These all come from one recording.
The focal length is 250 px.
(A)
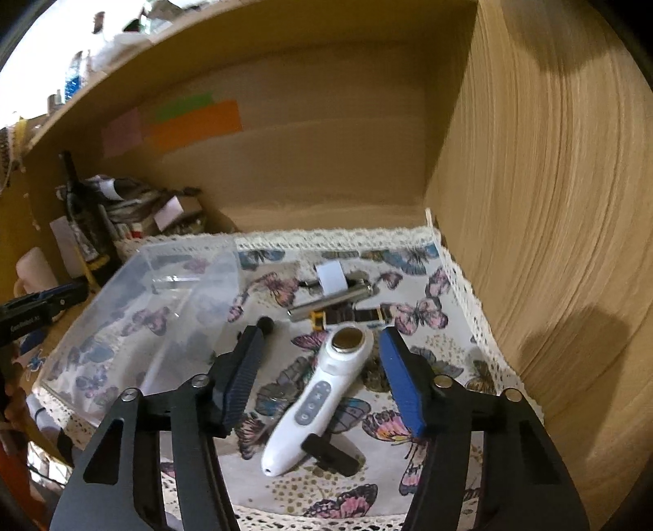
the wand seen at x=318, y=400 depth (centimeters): 17.6
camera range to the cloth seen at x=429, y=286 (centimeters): 29.9
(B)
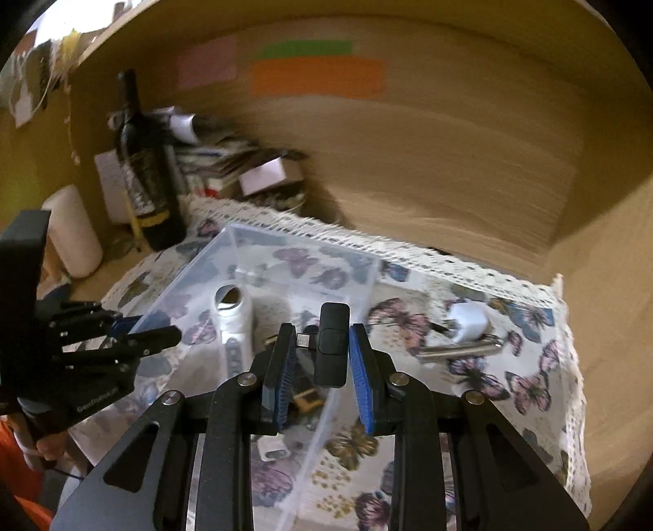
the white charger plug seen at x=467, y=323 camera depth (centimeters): 21.5
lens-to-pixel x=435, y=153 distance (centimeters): 29.4
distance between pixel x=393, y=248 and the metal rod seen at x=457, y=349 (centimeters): 15.3
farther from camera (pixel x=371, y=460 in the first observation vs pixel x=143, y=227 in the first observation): pixel x=143, y=227 in the first observation
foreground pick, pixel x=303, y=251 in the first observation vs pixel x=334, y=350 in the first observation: pixel x=334, y=350 in the first observation
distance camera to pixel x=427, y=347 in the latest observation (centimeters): 23.0
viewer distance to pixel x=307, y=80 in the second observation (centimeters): 28.6
